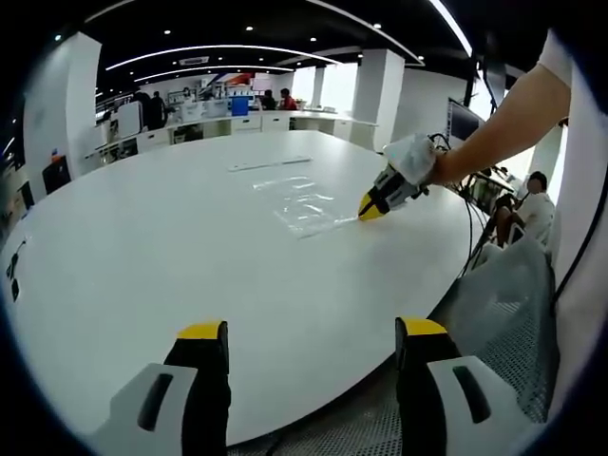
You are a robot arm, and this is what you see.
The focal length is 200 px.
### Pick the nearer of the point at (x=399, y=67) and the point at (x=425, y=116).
point at (x=399, y=67)

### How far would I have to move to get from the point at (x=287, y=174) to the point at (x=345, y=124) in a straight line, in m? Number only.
3.05

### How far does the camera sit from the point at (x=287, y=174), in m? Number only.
0.56

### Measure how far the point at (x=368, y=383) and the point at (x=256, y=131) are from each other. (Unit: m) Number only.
2.72

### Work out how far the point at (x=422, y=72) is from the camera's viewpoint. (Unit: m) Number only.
3.28

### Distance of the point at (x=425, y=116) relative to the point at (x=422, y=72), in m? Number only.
1.25

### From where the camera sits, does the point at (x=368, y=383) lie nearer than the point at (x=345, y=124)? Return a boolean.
True

